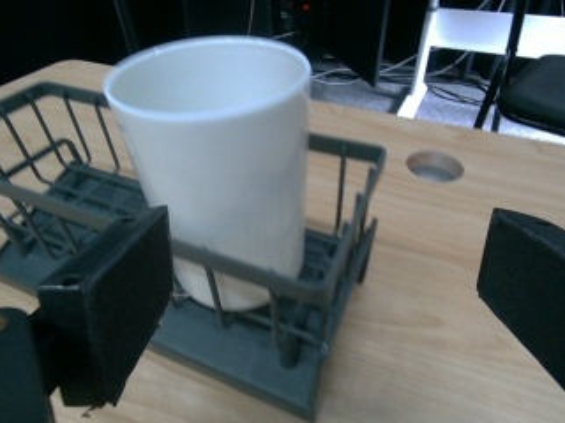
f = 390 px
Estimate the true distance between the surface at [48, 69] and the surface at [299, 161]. About 57.0 cm apart.
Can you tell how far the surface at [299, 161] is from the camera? About 14.3 cm.
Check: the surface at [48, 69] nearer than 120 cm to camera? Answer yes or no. yes
